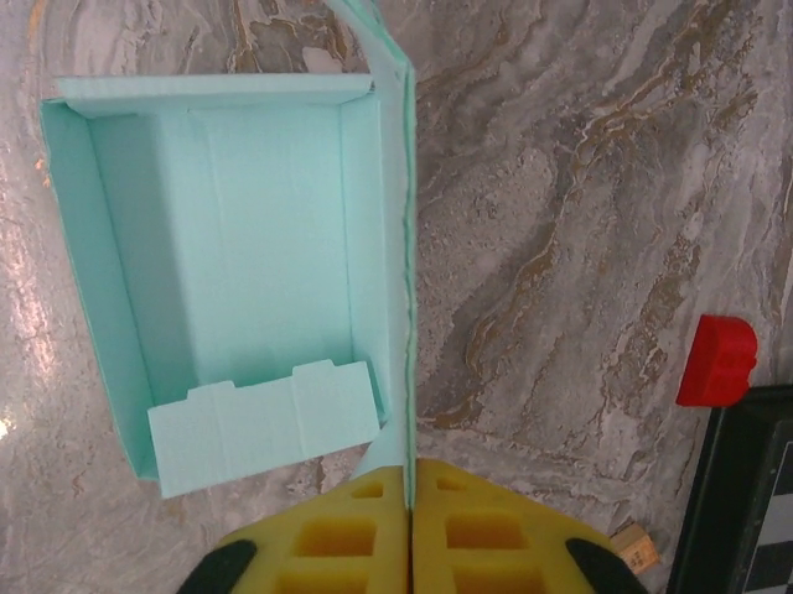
Q1. Which way should the camera pan to bring the paper box @ <238, 207> to the middle of the frame: left or right?
A1. left

Q2. In the camera view, which side of the small wooden block @ <632, 543>, left or right, faces away from the gripper?
A2. right

Q3. If a hook dragged the small wooden block @ <632, 543> horizontally until it reached the nearer side edge of the picture, would it move right or left?
A3. right

